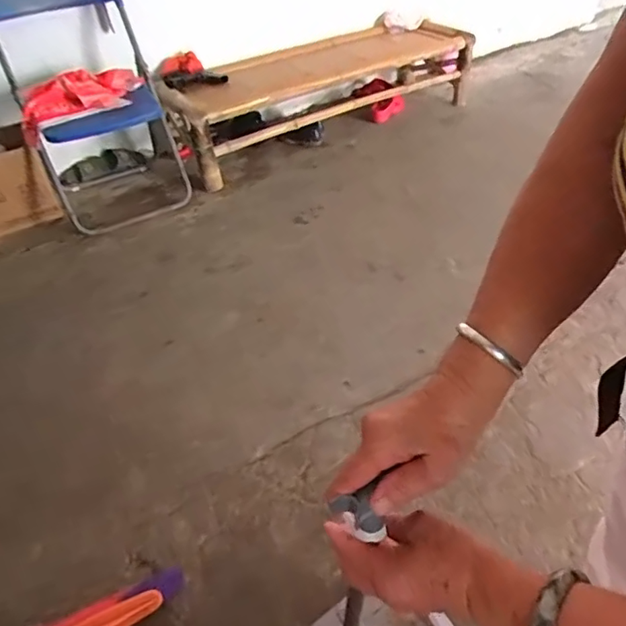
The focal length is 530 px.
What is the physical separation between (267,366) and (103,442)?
44.4 centimetres

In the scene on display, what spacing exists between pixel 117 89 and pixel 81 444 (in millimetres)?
1056

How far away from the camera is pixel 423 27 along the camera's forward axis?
90.87 inches

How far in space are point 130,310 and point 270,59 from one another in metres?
1.263

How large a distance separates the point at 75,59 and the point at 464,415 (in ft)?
6.114

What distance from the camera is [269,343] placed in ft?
4.959

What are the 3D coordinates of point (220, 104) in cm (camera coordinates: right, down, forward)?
(-33.6, -75.7, 194.5)

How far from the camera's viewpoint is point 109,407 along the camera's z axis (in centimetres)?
130.1

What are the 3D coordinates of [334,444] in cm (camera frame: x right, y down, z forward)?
(5.2, 31.5, 127.8)

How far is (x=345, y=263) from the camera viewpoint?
180.9cm

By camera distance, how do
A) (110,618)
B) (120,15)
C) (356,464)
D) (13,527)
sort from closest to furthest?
(356,464) → (110,618) → (13,527) → (120,15)

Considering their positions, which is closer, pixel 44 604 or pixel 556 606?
pixel 556 606

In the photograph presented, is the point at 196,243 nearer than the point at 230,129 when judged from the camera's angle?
Yes

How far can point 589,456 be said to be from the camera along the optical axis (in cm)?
122.5

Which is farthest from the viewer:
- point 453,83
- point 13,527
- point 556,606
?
point 453,83

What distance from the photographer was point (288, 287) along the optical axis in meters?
1.676

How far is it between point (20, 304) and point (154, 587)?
2.766 ft

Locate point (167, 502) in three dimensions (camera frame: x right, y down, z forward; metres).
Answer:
(-0.306, 0.399, 1.133)

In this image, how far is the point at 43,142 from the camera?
147.6cm

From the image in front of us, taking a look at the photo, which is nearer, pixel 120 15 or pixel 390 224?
pixel 120 15

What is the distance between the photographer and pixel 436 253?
1851 millimetres

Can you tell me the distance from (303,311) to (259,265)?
9.13 inches

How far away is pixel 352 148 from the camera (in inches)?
94.37
